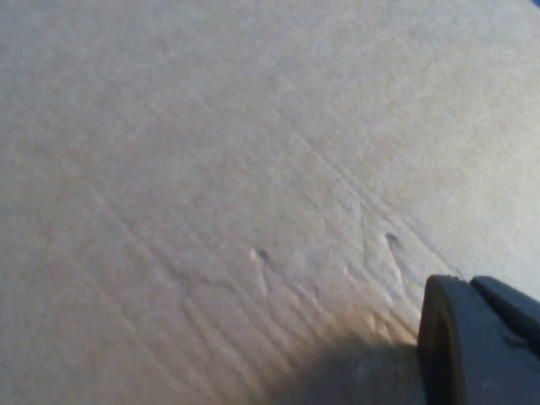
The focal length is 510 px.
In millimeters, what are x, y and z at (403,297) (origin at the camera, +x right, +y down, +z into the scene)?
(29, 20, 114)

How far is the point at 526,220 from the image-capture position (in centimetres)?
13.4

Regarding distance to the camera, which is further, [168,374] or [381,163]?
[381,163]

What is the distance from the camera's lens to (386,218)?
125mm

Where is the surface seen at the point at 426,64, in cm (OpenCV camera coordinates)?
(4.8, -4.5, 16.1)

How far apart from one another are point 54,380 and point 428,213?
0.297 feet

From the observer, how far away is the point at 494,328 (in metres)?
0.092

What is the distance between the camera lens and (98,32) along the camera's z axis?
14.0 centimetres

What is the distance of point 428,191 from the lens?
0.132 meters

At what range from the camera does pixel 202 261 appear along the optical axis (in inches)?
4.28

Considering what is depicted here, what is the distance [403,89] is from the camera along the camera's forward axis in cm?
15.3

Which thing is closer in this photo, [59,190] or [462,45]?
[59,190]

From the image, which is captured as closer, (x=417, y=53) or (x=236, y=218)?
(x=236, y=218)

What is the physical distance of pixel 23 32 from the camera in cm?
13.5

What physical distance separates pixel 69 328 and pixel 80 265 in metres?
0.013

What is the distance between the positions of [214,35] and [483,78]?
85 millimetres

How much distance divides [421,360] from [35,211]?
86 millimetres

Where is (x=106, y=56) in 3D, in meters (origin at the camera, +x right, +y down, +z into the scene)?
(-0.043, -0.040, 0.136)

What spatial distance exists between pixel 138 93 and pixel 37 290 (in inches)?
2.22

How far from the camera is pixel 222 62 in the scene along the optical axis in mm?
143
